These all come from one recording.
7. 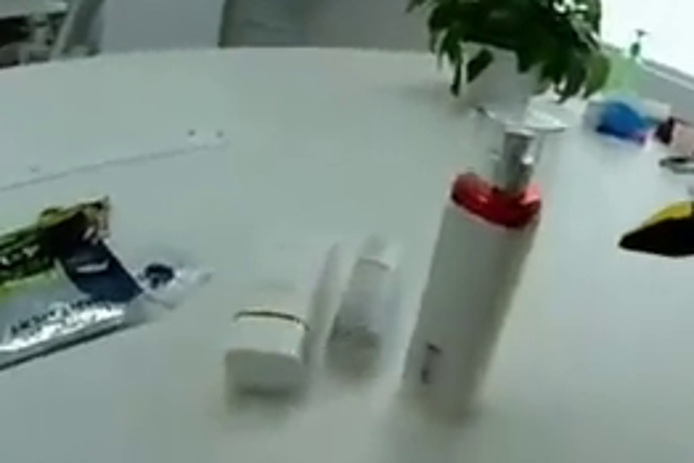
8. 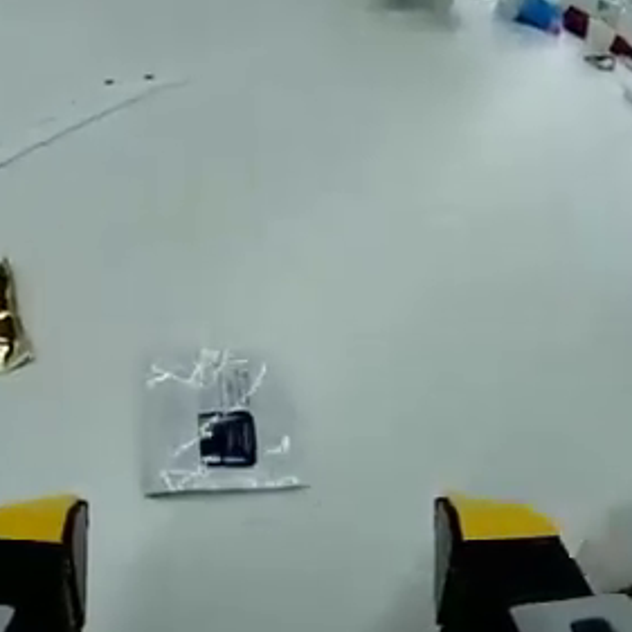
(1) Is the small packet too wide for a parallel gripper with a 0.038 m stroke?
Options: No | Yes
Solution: Yes
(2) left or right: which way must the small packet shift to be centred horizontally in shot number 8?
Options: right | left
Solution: right
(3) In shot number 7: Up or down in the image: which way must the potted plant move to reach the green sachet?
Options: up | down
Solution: down
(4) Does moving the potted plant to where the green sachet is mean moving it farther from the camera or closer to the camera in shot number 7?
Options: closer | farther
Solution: closer
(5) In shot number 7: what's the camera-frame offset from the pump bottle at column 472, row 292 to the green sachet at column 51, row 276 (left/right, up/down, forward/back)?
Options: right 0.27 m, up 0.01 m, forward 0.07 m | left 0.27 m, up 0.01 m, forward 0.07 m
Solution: left 0.27 m, up 0.01 m, forward 0.07 m
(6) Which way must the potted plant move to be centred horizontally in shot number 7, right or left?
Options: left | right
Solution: left
